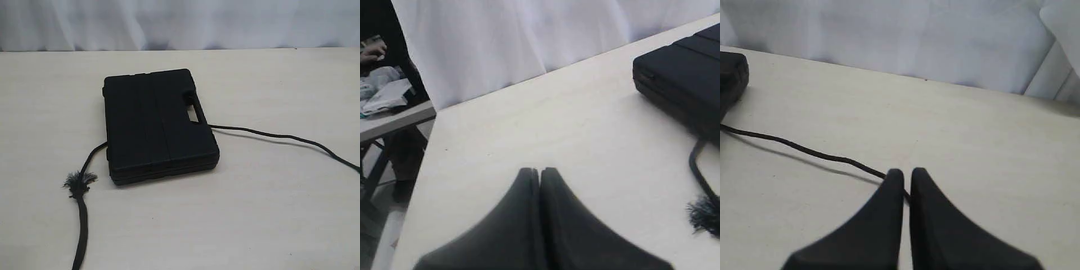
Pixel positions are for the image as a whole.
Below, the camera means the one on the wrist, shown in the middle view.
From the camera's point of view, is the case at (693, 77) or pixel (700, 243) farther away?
the case at (693, 77)

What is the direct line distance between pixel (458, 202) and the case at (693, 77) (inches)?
approx. 13.7 in

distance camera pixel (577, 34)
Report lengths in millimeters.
approx. 632 mm

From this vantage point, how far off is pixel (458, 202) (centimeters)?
approx. 41.7 cm

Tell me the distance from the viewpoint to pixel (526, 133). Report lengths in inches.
approx. 19.7 in

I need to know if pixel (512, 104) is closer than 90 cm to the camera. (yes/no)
yes

